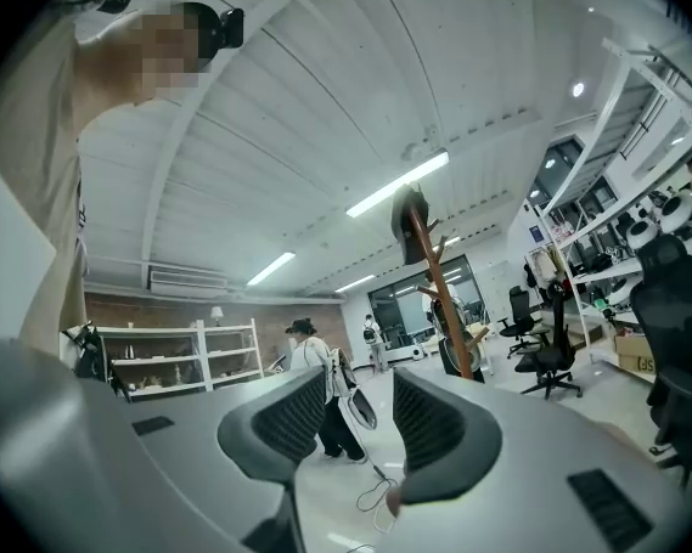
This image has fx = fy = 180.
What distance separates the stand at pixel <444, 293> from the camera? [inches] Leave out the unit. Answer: 19
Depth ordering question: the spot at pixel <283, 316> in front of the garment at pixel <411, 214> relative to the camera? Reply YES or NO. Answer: NO
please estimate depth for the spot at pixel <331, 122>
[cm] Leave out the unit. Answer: 128
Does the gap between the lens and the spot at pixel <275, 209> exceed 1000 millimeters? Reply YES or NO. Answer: YES
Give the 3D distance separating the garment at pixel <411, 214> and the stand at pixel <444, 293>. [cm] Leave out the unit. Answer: 28
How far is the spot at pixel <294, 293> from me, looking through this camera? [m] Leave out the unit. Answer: 5.12
